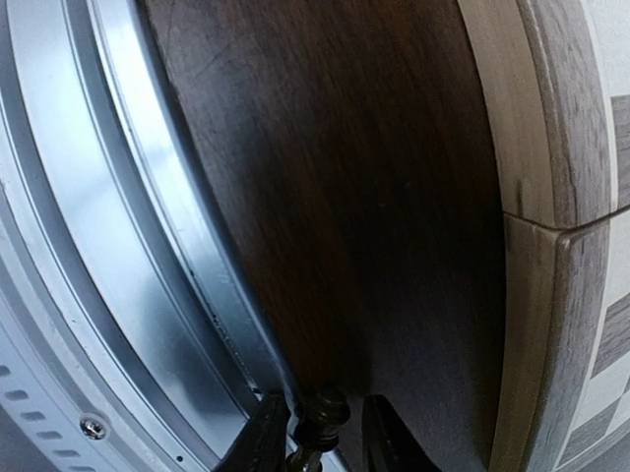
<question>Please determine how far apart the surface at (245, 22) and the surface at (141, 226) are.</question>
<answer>5.5 cm</answer>
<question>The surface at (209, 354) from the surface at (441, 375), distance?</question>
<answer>7.3 cm</answer>
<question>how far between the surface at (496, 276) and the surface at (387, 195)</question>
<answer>4.4 cm</answer>
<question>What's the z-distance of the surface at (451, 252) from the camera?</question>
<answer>8.6 cm</answer>
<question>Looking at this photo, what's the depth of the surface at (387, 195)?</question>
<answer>7.9 cm</answer>
